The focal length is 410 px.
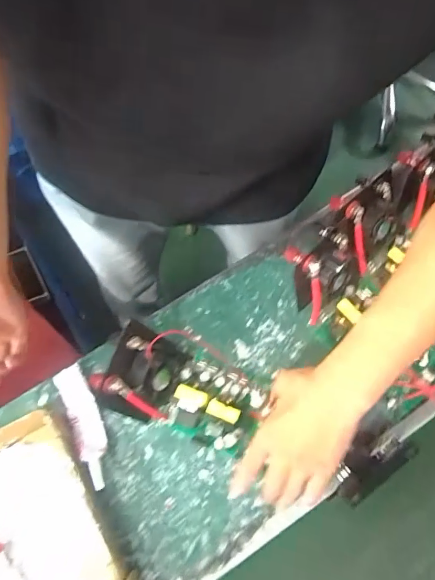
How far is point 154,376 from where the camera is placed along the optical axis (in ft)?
1.472

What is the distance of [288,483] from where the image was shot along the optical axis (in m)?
0.391

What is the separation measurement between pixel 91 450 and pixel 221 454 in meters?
0.145

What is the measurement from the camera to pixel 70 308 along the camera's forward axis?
103.1 centimetres

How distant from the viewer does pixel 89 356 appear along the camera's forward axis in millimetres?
514

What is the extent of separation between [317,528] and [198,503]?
163mm

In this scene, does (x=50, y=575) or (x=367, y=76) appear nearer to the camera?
(x=367, y=76)

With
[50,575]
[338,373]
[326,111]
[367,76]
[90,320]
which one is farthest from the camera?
[90,320]

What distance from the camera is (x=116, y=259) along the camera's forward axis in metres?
0.698

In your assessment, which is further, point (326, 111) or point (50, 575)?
point (50, 575)

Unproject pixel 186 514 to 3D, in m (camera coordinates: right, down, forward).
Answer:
(-0.034, 0.246, 0.452)

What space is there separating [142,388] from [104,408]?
0.086 m

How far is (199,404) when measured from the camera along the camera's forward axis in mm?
465

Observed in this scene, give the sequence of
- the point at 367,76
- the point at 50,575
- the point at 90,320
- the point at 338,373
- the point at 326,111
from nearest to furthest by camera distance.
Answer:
the point at 367,76 < the point at 326,111 < the point at 338,373 < the point at 50,575 < the point at 90,320

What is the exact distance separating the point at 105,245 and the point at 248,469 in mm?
415

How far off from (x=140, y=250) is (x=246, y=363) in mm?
315

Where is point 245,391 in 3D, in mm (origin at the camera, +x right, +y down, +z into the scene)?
(33, 121, 487)

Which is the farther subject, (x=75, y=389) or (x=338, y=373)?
(x=75, y=389)

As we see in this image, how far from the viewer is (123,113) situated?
33.2 cm

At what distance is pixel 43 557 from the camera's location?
444 millimetres

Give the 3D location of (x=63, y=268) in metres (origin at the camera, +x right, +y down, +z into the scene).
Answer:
(-0.384, -0.053, 1.023)

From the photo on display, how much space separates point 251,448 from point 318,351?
160 millimetres

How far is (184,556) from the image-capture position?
17.22 inches
